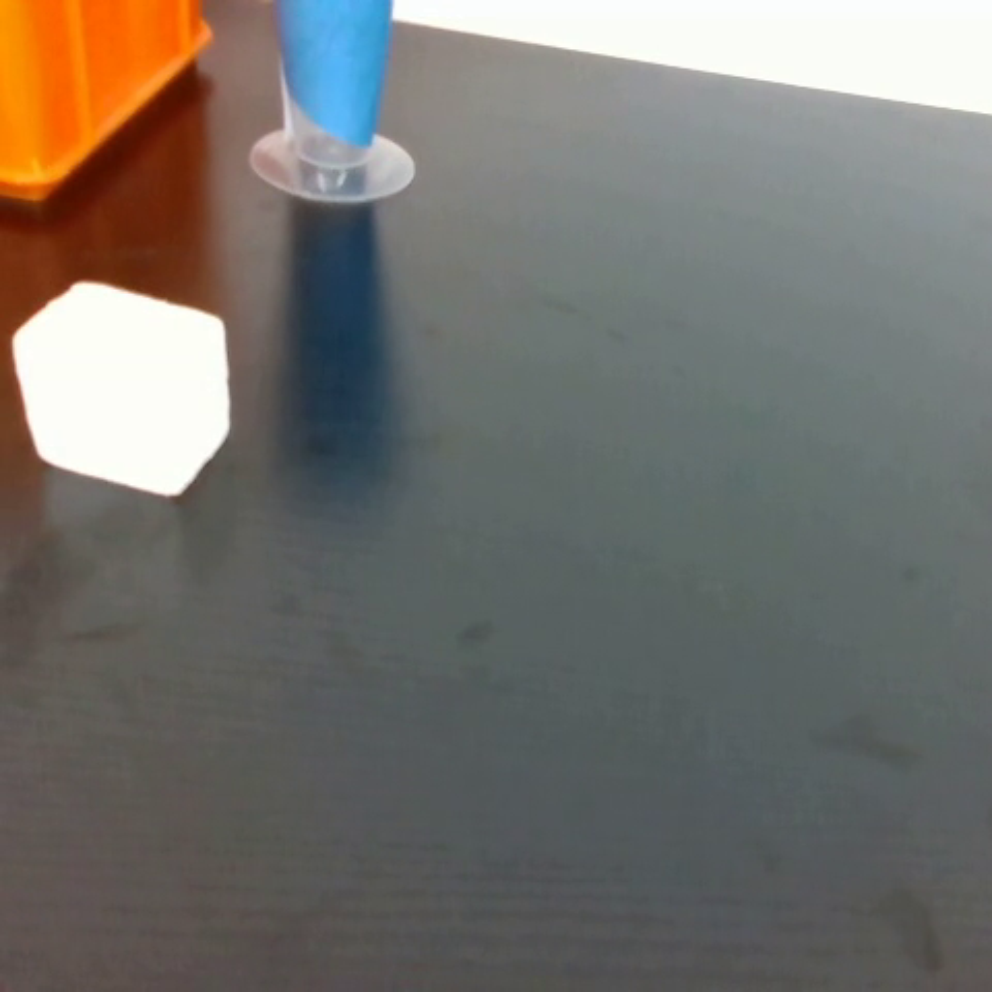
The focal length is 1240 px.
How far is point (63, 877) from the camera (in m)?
0.207
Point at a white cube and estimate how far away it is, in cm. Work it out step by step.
Position in the image: (120, 370)
Opposite edges: (96, 476), (144, 296)
Apparent size = sqrt((144 - 96)^2 + (476 - 296)^2) = 186 px
Actual size: about 4.2 cm
Depth = focal length * actual size / apparent size = 1240 * 4.2 / 186 = 28.0 cm
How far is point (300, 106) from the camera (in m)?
0.393
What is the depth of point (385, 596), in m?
0.270
